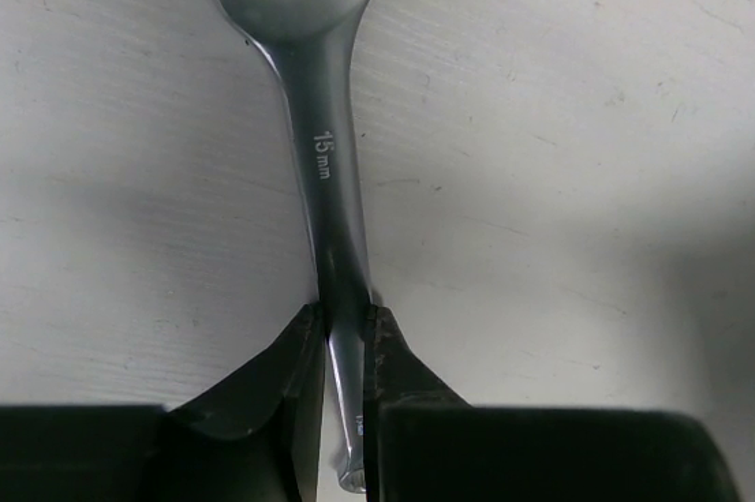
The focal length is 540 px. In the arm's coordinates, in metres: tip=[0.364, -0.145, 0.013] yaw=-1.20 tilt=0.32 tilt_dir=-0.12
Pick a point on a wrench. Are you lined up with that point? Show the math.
Wrench: at (299, 19)
Going straight down, the gripper lands at: (347, 316)
Error right in the picture ≈ -0.007 m
Error up in the picture ≈ 0.078 m
Picture right, in the arm's axes = (cos(yaw), sin(yaw)) = (cos(-1.20), sin(-1.20)) = (0.362, -0.932)
Picture up, in the arm's axes = (-sin(yaw), cos(yaw)) = (0.932, 0.362)
Move = error right × picture right + error up × picture up = -0.007 × (0.362, -0.932) + 0.078 × (0.932, 0.362) = (0.070, 0.035) m
Goal = tip + move = (0.364, -0.145) + (0.070, 0.035) = (0.434, -0.110) m
Distance to move = √(0.070² + 0.035²) = 0.078 m
Lined up (within 0.02 m)? 0.078 ≥ 0.02, so no
